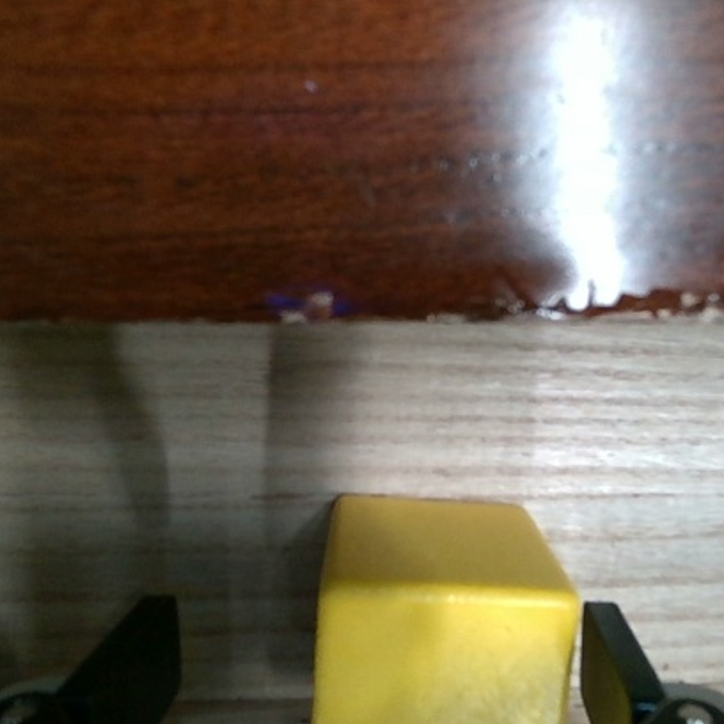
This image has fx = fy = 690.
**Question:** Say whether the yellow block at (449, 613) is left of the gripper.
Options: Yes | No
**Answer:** No

